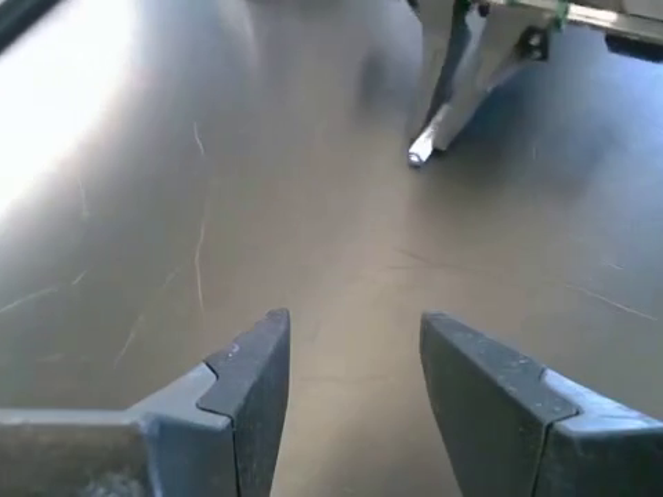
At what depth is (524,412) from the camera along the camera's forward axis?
0.062 meters

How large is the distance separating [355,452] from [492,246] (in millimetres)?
122

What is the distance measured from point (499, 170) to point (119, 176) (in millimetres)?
237

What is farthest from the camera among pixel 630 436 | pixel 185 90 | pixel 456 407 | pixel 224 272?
pixel 185 90

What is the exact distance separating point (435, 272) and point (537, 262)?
5.0 cm

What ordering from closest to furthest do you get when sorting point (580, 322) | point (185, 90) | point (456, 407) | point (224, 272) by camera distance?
point (456, 407) < point (580, 322) < point (224, 272) < point (185, 90)

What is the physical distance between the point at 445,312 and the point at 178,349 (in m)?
0.136

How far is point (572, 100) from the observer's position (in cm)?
27.6

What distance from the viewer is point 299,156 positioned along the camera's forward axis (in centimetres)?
27.8

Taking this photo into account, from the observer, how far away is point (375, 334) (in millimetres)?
220

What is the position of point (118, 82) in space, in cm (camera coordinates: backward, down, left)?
(-33.5, -12.9, 16.5)

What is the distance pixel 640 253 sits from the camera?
0.741 ft

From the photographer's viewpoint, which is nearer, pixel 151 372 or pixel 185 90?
pixel 151 372

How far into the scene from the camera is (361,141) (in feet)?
0.913

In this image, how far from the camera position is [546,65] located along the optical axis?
292 millimetres

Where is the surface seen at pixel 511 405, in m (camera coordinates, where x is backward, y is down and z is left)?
(-0.065, 0.023, -0.026)

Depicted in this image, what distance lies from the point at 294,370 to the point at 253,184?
11.8 cm

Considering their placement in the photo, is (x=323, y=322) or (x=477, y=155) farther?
(x=477, y=155)

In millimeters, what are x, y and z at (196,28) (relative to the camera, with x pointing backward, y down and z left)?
(-355, -178, 109)

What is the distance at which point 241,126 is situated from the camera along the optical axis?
0.974 ft

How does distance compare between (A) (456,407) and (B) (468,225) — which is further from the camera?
(B) (468,225)

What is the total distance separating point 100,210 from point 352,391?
194 mm

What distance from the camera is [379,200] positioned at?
0.256 m
